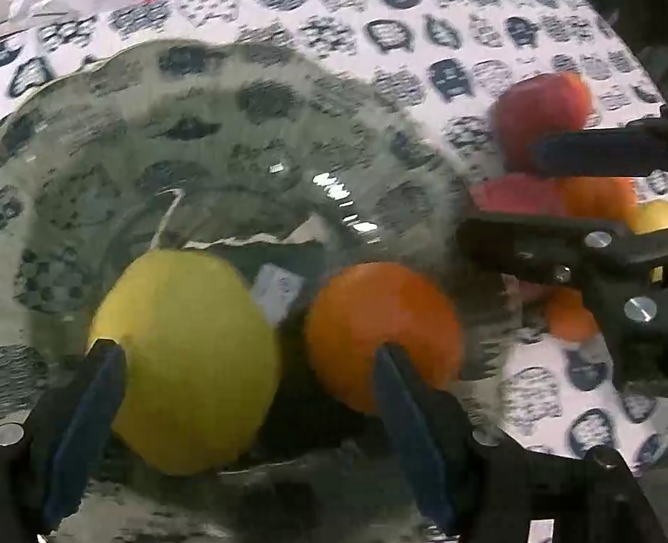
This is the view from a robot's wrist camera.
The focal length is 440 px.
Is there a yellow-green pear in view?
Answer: yes
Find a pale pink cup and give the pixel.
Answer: I can't see the pale pink cup here.
